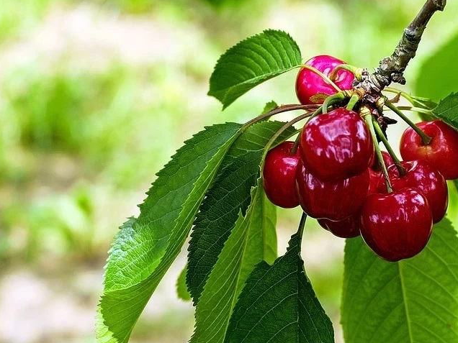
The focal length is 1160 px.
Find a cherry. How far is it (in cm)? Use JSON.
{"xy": [337, 144], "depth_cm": 35.2}
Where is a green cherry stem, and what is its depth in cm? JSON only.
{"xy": [378, 152], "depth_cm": 38.7}
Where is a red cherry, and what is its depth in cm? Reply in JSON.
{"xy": [397, 223], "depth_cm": 36.4}
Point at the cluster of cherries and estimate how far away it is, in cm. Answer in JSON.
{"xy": [362, 167], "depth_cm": 36.2}
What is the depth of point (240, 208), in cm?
37.9
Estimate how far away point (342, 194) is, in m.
0.368
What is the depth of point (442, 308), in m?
0.420
